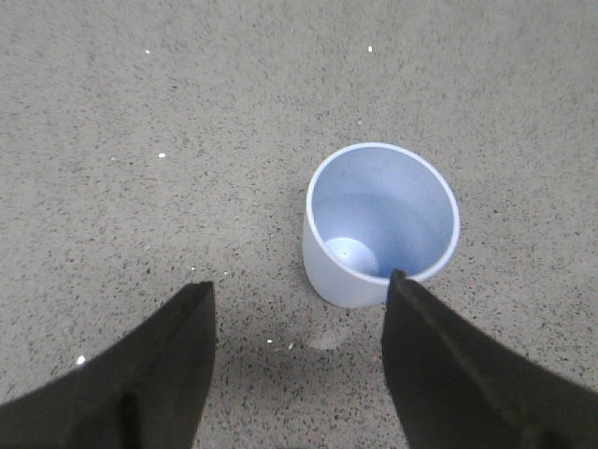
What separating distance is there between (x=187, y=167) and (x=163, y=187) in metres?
0.02

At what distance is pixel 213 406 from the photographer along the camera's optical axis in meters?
0.28

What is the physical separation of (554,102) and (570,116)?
0.72 inches

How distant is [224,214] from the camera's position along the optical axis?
335 millimetres

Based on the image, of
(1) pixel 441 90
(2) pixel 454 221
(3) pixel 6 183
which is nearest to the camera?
(2) pixel 454 221

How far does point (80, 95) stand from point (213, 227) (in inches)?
6.20

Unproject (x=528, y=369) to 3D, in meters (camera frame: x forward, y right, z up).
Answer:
(0.075, 0.037, -0.027)

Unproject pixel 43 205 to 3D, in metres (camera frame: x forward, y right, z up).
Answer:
(0.326, -0.181, -0.001)

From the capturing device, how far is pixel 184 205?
336 millimetres

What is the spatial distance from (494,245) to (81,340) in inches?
11.53

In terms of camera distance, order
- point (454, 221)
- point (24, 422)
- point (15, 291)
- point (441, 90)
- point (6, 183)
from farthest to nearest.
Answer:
point (441, 90), point (6, 183), point (15, 291), point (454, 221), point (24, 422)

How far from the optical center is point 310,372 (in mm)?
294

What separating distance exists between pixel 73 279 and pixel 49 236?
3.7 centimetres

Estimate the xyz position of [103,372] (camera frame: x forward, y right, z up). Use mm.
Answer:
(75, -32, -27)

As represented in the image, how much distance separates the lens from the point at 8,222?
0.32 m

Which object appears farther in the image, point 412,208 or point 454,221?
point 412,208

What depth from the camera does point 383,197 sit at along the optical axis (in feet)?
0.94

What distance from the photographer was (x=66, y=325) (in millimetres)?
292

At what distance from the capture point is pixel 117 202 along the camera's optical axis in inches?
13.06

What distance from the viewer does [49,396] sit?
0.07m

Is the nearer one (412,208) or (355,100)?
(412,208)

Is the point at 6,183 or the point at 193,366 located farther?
the point at 6,183

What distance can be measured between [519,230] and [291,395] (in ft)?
0.69
